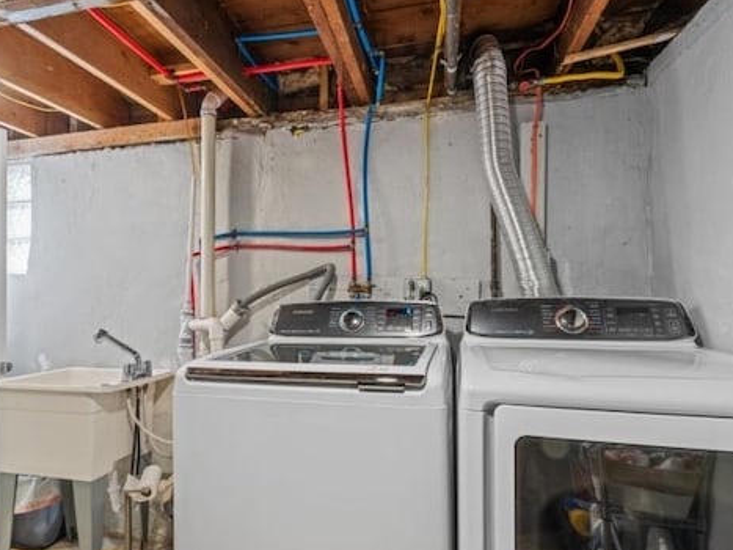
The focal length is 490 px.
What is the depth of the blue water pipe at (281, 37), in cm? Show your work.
Edge pixels: (236, 36), (316, 36)
Real size ~ 32.6 cm
Size in the image = 316 - 236 = 80 px
Depth = focal length * real size / size in the image = 490 * 32.6 / 80 = 199.7 cm
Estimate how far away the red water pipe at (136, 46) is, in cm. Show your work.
Edge pixels: (91, 8), (173, 81)
Real size ~ 42.5 cm
Size in the image = sqrt((173 - 91)**2 + (81 - 8)**2) = 110 px
Depth = focal length * real size / size in the image = 490 * 42.5 / 110 = 189.3 cm
